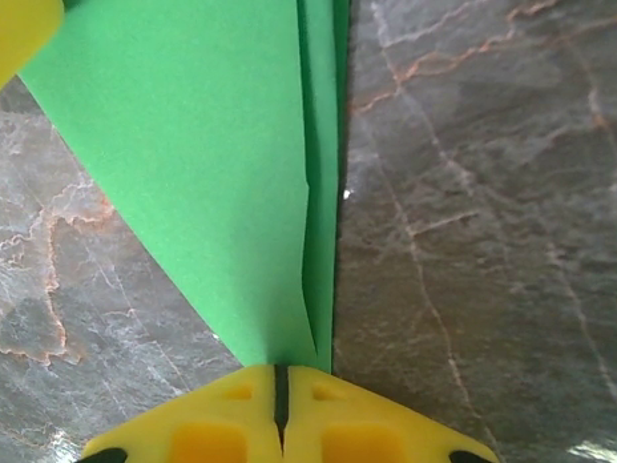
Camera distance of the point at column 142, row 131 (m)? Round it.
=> 0.08 m
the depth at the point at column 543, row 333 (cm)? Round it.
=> 7 cm
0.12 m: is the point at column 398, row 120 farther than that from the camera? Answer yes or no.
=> no
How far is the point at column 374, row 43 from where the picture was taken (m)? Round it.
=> 0.06 m
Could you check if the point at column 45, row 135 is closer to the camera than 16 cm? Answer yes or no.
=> yes
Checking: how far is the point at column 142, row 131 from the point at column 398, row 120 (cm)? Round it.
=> 4 cm
